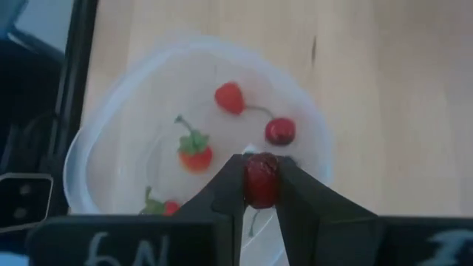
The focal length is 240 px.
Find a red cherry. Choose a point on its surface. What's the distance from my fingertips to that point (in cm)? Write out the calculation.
Where the fingertips would meet: at (261, 174), depth ≈ 10.9 cm
Red cherry: at (261, 167), depth ≈ 10.0 cm
Forward = object depth - fingertip depth = 10.0 - 10.9 = -0.9 cm
Right of the fingertips ≈ -0.1 cm
Down from the fingertips ≈ -0.5 cm
Total distance = √(forward² + right² + down²) = √((-0.9)² + (-0.1)² + (-0.5)²) = 1.0 cm
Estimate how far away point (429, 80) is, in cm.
20.1
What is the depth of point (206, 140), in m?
0.21
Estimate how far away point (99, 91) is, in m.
0.25
